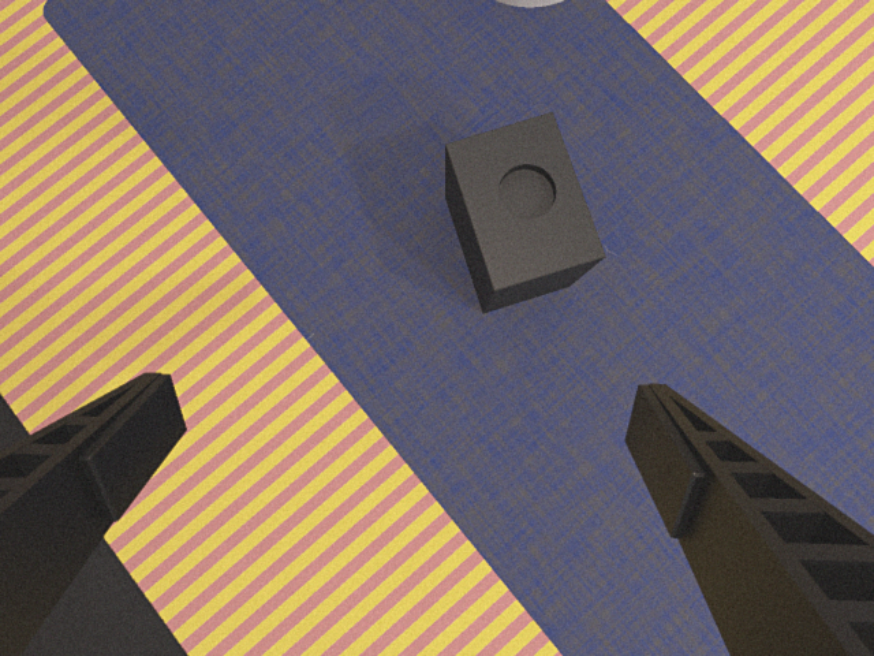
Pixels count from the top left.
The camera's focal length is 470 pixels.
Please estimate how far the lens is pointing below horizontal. Roughly 83 degrees.
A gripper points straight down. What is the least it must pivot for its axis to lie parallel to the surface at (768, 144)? Roughly 90 degrees.
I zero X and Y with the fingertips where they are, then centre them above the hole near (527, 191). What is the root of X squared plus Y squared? Roughly 106 mm.
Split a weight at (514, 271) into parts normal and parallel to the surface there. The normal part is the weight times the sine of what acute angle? Roughly 90 degrees.
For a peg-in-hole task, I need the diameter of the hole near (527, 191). Roughly 27 mm.
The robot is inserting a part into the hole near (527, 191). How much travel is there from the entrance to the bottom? Roughly 6 mm.
